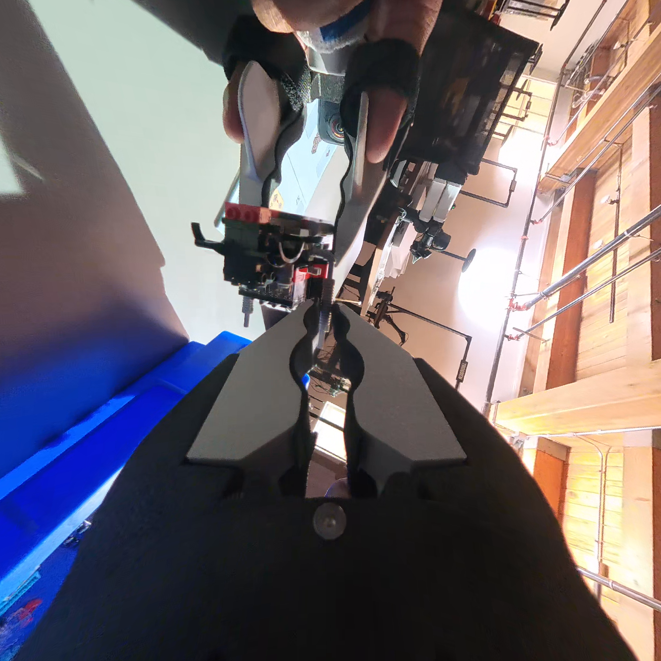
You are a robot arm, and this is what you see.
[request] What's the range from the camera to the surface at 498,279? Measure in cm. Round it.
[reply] 466
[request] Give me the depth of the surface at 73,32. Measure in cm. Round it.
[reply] 10
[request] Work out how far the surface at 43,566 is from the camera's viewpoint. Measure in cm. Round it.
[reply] 18
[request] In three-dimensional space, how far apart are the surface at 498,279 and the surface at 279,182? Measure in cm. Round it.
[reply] 537
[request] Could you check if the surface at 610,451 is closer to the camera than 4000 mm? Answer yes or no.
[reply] Yes.
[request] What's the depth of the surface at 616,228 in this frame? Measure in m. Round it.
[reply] 3.75
